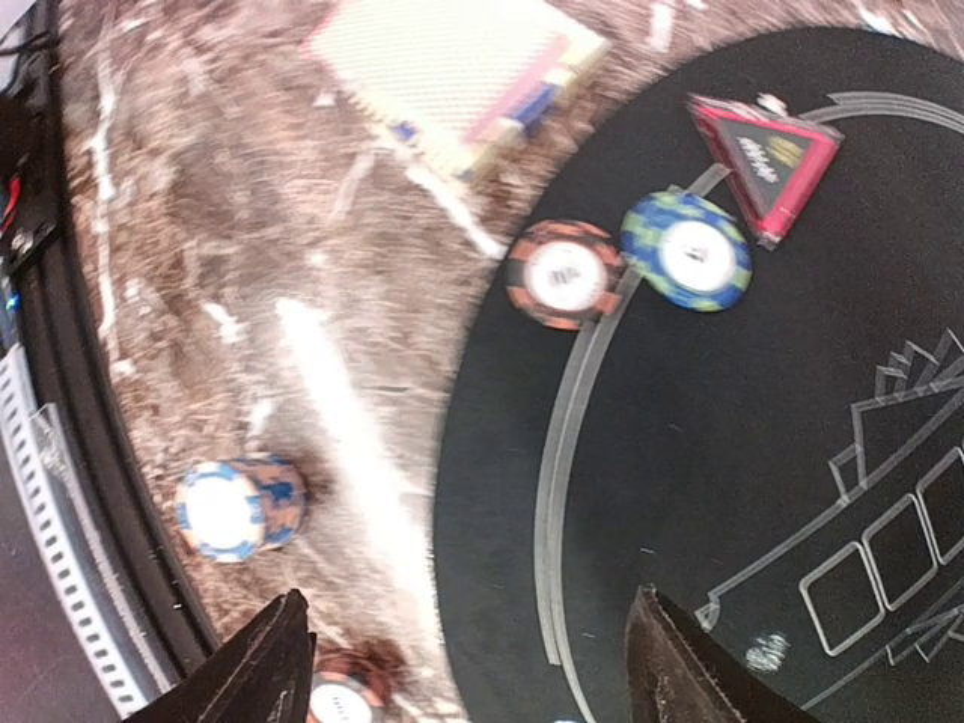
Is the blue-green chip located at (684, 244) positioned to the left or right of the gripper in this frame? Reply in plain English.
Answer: To line up with the blue-green chip located at (684, 244), the gripper must shift right.
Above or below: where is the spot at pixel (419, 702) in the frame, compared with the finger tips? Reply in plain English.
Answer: In the frame, the spot at pixel (419, 702) is below the finger tips.
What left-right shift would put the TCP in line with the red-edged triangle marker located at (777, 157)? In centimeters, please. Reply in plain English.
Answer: To line the gripper up with the red-edged triangle marker located at (777, 157), it needs to move 13.0 centimeters right.
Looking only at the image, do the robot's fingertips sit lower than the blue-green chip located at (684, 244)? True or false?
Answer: True.
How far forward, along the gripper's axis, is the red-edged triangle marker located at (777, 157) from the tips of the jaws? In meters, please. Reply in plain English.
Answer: For the fingertips to be even with the red-edged triangle marker located at (777, 157), the arm must advance 0.138 meters.
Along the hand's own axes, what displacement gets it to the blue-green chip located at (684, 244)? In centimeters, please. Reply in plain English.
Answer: Measured from the fingertips in gripper coordinates, the blue-green chip located at (684, 244) lies 8.0 centimeters right, 5.0 centimeters up and 11.8 centimeters forward.
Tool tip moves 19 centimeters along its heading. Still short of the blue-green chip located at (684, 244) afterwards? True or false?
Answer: False.
